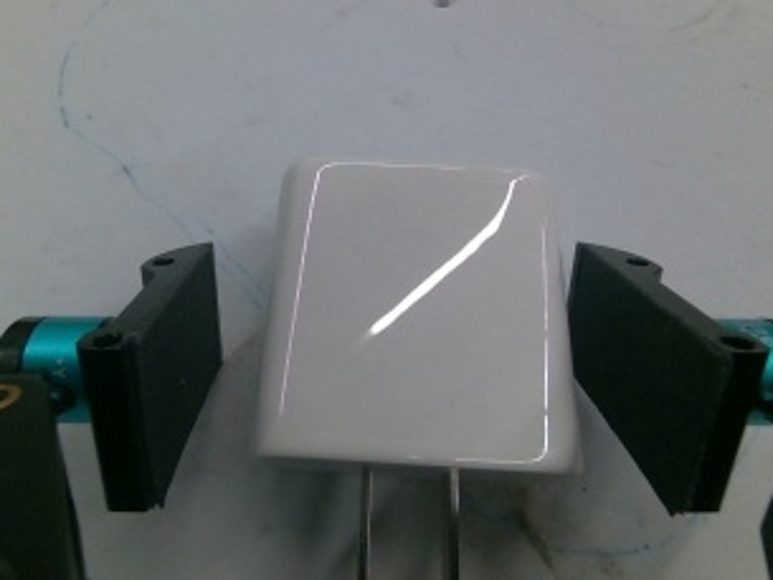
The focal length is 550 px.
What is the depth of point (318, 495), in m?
0.091
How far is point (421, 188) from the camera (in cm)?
8.3
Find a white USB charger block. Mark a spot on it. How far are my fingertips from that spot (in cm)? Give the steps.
Where the fingertips would meet: at (391, 312), depth ≈ 11.4 cm
White USB charger block: at (416, 358), depth ≈ 7.3 cm
Ahead = object depth − fingertip depth = 7.3 − 11.4 = -4.1 cm
Right of the fingertips ≈ 0.0 cm
Down from the fingertips ≈ 0.3 cm
Distance = √(ahead² + right² + down²) = √((-4.1)² + 0.0² + 0.3²) = 4.1 cm
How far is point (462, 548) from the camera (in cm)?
8.9
